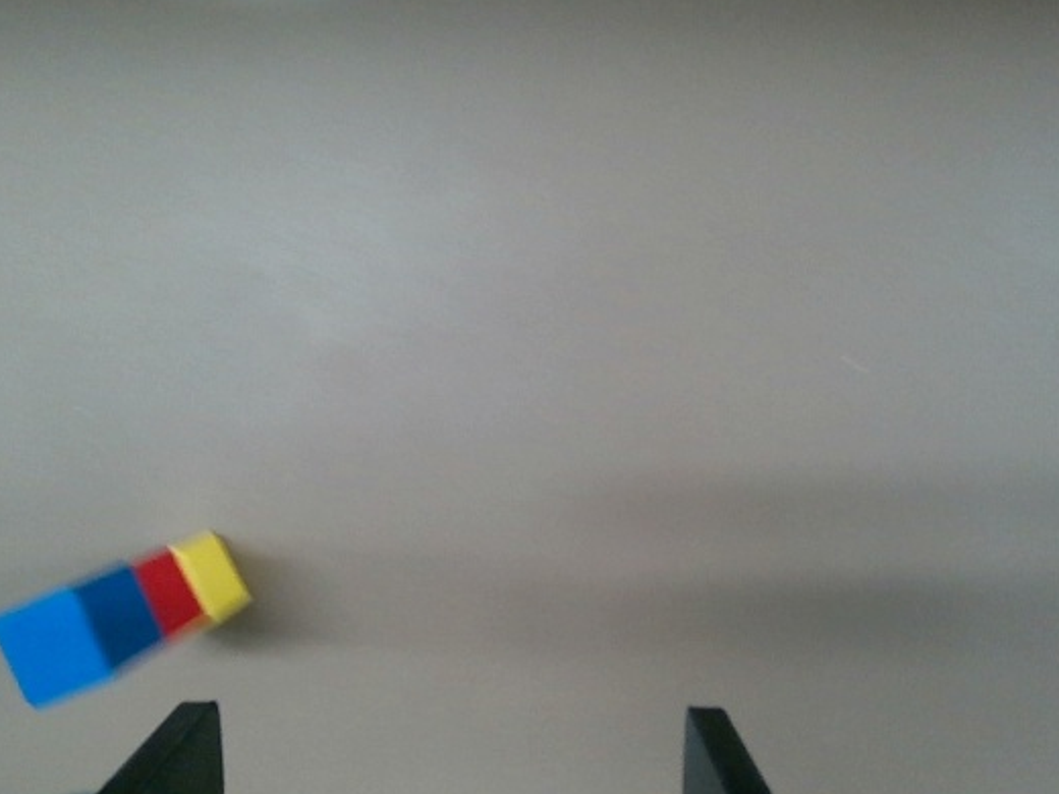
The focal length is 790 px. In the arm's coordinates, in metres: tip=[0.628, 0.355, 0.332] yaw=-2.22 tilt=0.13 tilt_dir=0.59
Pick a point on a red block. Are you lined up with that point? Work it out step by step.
Red block: at (172, 601)
Going straight down, the gripper lands at: (557, 496)
Gap right in the image ≈ -0.217 m
Gap up in the image ≈ -0.050 m
Image right, in the arm's axes = (cos(yaw), sin(yaw)) = (cos(-2.22), sin(-2.22)) = (-0.605, -0.797)
Image up, in the arm's axes = (-sin(yaw), cos(yaw)) = (0.797, -0.605)
Move = gap right · image right + gap up · image up = -0.217 · (-0.605, -0.797) + (-0.050) · (0.797, -0.605) = (0.091, 0.203) m
New position = tip + move = (0.628, 0.355) + (0.091, 0.203) = (0.719, 0.558) m
Distance to move = √(0.091² + 0.203²) = 0.222 m
Lined up (within 0.02 m)? 0.222 ≥ 0.02, so no
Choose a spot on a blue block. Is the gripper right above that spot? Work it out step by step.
Blue block: at (45, 636)
Going straight down, the gripper lands at: (557, 496)
Gap right in the image ≈ -0.243 m
Gap up in the image ≈ -0.049 m
Image right, in the arm's axes = (cos(yaw), sin(yaw)) = (cos(-2.22), sin(-2.22)) = (-0.605, -0.797)
Image up, in the arm's axes = (-sin(yaw), cos(yaw)) = (0.797, -0.605)
Move = gap right · image right + gap up · image up = -0.243 · (-0.605, -0.797) + (-0.049) · (0.797, -0.605) = (0.108, 0.223) m
New position = tip + move = (0.628, 0.355) + (0.108, 0.223) = (0.736, 0.578) m
Distance to move = √(0.108² + 0.223²) = 0.248 m
Lined up (within 0.02 m)? 0.248 ≥ 0.02, so no
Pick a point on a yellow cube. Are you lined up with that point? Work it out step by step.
Yellow cube: at (208, 569)
Going straight down, the gripper lands at: (557, 496)
Gap right in the image ≈ -0.219 m
Gap up in the image ≈ -0.043 m
Image right, in the arm's axes = (cos(yaw), sin(yaw)) = (cos(-2.22), sin(-2.22)) = (-0.605, -0.797)
Image up, in the arm's axes = (-sin(yaw), cos(yaw)) = (0.797, -0.605)
Move = gap right · image right + gap up · image up = -0.219 · (-0.605, -0.797) + (-0.043) · (0.797, -0.605) = (0.098, 0.201) m
New position = tip + move = (0.628, 0.355) + (0.098, 0.201) = (0.726, 0.556) m
Distance to move = √(0.098² + 0.201²) = 0.224 m
Lined up (within 0.02 m)? 0.224 ≥ 0.02, so no
